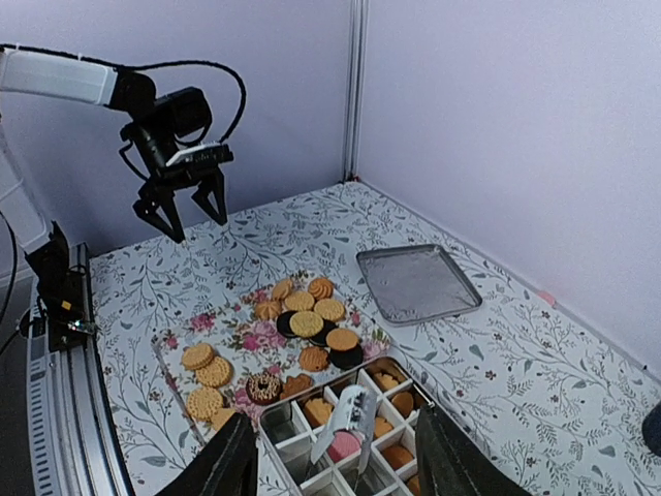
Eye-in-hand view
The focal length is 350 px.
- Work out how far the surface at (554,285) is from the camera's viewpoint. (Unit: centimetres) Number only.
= 58.5
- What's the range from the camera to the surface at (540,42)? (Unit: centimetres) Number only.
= 45.9
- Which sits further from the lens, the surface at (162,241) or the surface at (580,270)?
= surface at (162,241)
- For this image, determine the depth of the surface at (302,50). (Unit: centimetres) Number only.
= 74.8
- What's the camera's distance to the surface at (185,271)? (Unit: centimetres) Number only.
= 61.0
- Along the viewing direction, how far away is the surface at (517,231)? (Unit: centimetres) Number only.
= 62.8
